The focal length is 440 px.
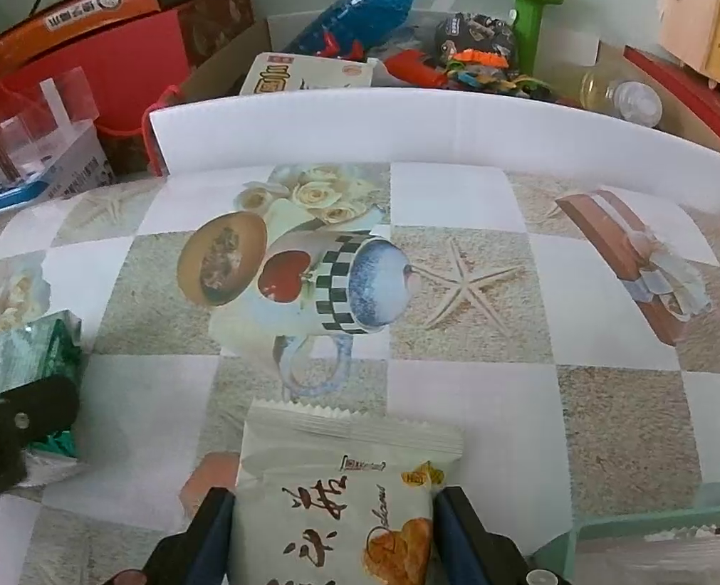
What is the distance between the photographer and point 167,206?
0.691 ft

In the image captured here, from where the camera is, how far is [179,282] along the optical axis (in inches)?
6.88

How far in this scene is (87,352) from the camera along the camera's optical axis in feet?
0.506

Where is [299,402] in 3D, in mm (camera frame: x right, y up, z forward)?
(-20, -36, 139)

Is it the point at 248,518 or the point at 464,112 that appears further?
the point at 464,112

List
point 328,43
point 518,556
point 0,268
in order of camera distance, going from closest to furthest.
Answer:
point 518,556, point 0,268, point 328,43

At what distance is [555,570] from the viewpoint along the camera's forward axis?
0.081 metres

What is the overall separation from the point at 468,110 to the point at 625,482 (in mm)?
202

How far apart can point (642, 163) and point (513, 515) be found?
0.775ft

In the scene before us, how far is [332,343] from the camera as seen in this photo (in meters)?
0.154

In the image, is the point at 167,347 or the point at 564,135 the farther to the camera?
the point at 564,135

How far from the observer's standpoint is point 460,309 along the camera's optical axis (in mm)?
162

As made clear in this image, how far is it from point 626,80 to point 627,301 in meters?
0.251

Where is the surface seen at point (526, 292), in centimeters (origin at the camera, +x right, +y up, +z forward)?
(6.7, 0.2, 16.8)

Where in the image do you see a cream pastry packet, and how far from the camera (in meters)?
(332, 541), 0.094 meters

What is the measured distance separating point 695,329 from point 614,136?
0.432 ft

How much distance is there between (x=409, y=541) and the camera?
3.70 inches

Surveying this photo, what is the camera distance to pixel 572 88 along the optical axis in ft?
1.235
